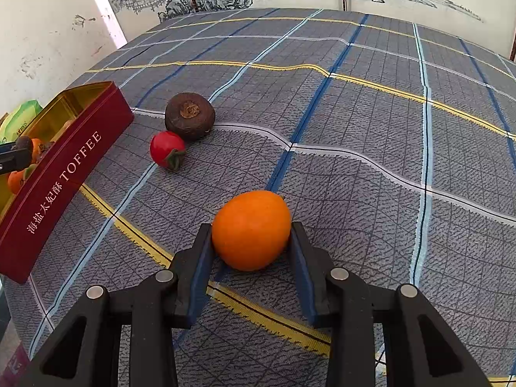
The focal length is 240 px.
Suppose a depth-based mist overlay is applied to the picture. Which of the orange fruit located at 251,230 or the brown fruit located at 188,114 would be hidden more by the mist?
the brown fruit
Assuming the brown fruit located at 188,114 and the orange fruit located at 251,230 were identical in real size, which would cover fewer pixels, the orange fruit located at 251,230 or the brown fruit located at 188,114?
the brown fruit
